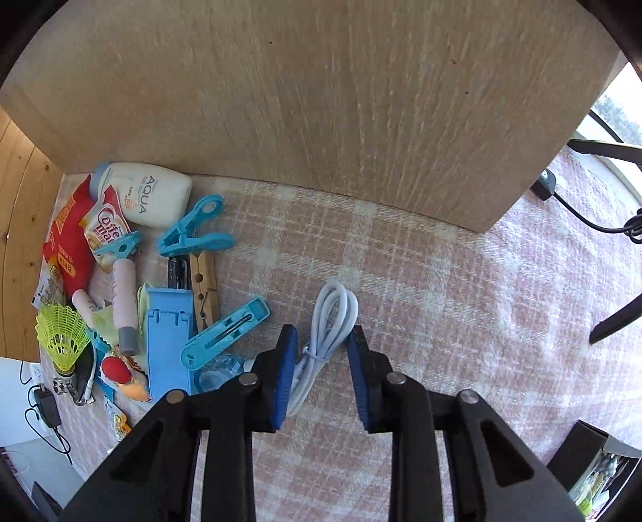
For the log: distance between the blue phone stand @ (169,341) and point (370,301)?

12 cm

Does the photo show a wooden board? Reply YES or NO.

YES

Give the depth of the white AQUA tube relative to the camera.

13 cm

